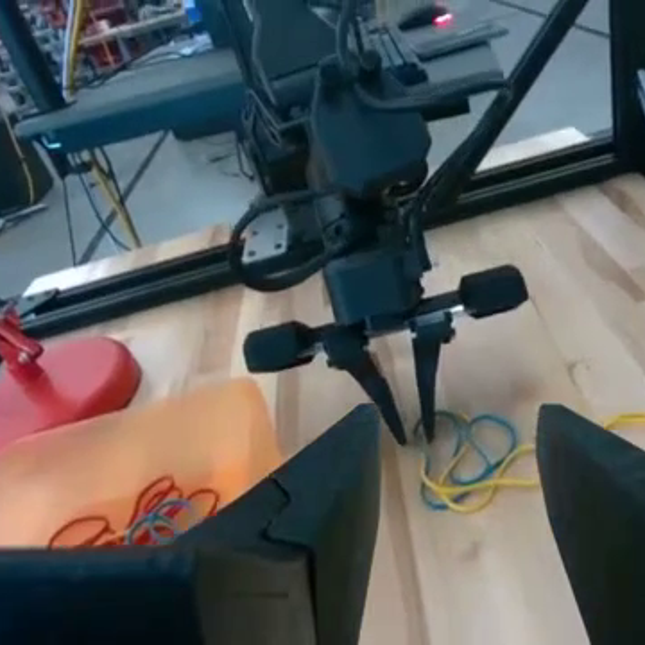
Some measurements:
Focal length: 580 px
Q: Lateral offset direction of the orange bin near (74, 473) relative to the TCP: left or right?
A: Left.
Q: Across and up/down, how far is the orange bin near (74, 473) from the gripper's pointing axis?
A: 24.5 cm left, 17.8 cm down.
